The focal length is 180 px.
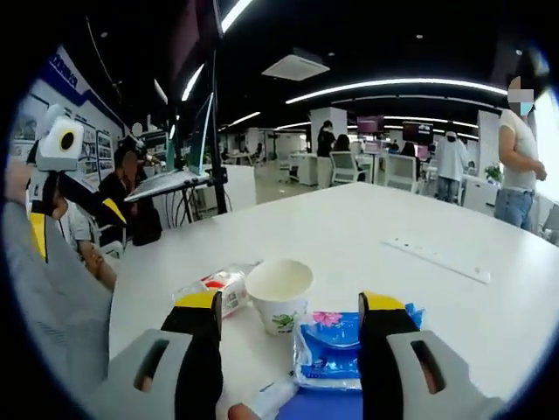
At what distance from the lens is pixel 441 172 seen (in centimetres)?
171.6

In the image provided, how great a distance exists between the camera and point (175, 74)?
0.53 metres

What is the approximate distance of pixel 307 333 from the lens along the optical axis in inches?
6.06

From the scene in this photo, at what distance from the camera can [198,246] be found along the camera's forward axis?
40.9 cm

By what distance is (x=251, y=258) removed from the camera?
0.36m

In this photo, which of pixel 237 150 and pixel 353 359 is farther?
pixel 237 150

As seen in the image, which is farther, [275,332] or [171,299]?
[171,299]

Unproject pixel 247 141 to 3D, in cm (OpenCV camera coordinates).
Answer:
(-116.5, -211.4, 509.6)

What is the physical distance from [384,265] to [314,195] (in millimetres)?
520

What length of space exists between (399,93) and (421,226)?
5240 mm

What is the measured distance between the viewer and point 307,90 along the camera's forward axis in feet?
13.25

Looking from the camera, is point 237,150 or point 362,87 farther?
point 237,150

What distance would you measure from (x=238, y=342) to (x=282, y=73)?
3712 millimetres

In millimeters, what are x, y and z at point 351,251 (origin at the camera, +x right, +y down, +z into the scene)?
(135, 81, 367)

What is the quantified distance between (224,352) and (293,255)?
236 millimetres

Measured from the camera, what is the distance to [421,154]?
237.4 centimetres

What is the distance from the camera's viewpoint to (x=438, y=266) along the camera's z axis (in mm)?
271
